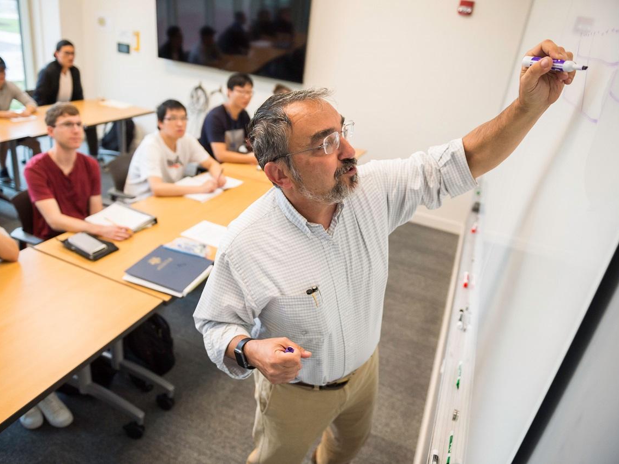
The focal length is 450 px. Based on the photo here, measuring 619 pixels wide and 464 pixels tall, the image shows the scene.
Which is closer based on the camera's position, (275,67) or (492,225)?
(492,225)

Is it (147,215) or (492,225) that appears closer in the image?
(492,225)

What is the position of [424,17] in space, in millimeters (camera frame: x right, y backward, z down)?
(1078, -4269, -2012)

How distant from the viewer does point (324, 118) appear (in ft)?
3.94

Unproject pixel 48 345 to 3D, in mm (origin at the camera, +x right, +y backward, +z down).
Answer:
(-937, -1585, 408)

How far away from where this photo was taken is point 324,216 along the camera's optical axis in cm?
132

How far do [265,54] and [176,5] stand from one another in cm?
127

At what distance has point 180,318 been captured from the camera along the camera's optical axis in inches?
118

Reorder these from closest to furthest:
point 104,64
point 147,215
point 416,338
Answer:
point 147,215
point 416,338
point 104,64

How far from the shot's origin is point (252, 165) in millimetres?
3682

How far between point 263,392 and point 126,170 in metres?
2.26

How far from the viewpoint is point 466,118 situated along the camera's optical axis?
4.45m

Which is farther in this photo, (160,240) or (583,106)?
(160,240)

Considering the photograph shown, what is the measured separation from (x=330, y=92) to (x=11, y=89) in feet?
14.5

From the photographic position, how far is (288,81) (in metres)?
4.97

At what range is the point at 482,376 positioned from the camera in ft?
4.19

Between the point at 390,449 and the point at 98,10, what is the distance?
6.00m

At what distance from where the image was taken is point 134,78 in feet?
19.1

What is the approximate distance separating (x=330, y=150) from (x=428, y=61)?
365cm

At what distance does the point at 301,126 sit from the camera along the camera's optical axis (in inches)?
46.9

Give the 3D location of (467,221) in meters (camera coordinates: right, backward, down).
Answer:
(1.49, -4.33, -0.10)

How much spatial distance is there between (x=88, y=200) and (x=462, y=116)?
3463mm

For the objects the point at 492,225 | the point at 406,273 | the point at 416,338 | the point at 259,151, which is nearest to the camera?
the point at 259,151
